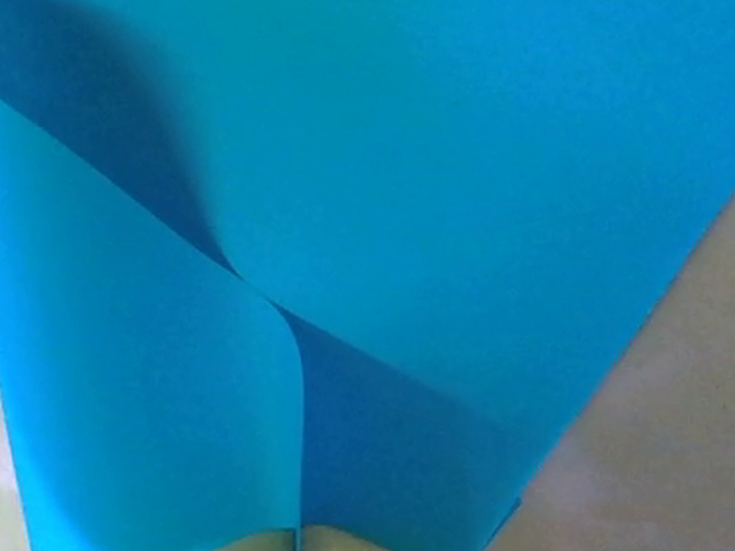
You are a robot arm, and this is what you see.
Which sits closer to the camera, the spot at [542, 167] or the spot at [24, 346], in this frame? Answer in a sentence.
Pretty sure it's the spot at [542, 167].
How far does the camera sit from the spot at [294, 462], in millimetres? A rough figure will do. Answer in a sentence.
It's 94 mm away.
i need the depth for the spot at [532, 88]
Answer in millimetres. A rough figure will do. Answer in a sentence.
That's 84 mm.
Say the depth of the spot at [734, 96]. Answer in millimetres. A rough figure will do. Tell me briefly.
Estimated at 79 mm.
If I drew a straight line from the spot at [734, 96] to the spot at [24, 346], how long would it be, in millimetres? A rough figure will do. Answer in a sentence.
I get 95 mm.
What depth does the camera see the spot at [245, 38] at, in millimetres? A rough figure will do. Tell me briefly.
About 95 mm from the camera.
